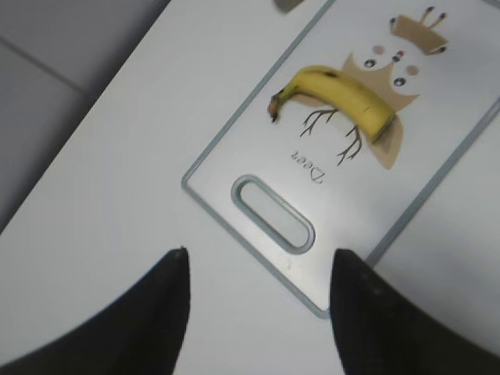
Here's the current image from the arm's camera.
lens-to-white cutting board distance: 0.405 metres
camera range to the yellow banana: 0.384 metres
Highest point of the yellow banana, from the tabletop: 0.038 metres
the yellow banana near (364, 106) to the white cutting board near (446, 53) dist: 0.110 metres
